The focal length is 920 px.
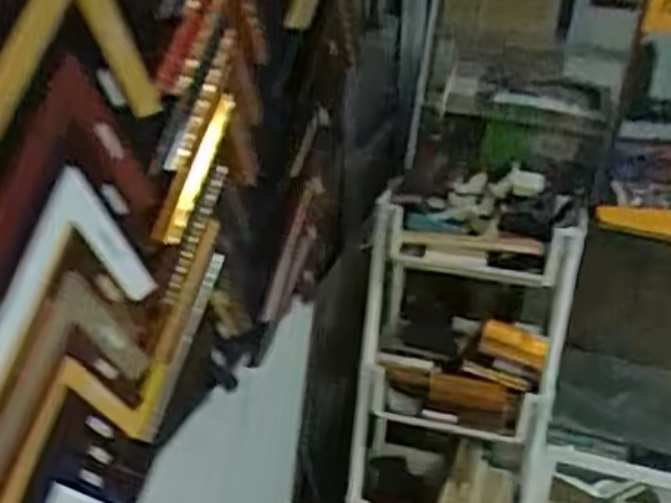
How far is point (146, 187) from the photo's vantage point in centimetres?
75.0

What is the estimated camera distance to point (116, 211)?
2.304 feet

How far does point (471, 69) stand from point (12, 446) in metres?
1.433

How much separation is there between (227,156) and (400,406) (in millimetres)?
678

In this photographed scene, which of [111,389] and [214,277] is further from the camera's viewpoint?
[214,277]

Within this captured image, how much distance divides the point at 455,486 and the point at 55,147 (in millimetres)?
1147

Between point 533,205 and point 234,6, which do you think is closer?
point 234,6

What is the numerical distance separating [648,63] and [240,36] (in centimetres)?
83.5

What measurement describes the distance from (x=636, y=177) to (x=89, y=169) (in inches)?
49.73

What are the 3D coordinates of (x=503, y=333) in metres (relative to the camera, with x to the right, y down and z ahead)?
(0.286, 0.139, 1.564)

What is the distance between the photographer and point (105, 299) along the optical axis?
0.717m

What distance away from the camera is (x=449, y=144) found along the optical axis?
2054mm

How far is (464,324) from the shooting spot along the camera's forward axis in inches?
64.74

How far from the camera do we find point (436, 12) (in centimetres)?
190.0

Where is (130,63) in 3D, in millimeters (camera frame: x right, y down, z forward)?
(-152, -139, 678)

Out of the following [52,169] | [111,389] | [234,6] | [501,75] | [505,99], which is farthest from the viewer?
[501,75]

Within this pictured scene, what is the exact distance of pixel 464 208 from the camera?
147.3cm

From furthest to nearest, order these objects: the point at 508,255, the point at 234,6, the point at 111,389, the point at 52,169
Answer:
the point at 508,255 > the point at 234,6 > the point at 111,389 > the point at 52,169

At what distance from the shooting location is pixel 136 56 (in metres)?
0.687

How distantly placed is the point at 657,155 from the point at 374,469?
830 mm

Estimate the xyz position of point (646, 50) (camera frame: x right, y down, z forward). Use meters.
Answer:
(0.515, -0.332, 1.541)

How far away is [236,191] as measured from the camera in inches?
39.10

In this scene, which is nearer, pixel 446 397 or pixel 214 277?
pixel 214 277
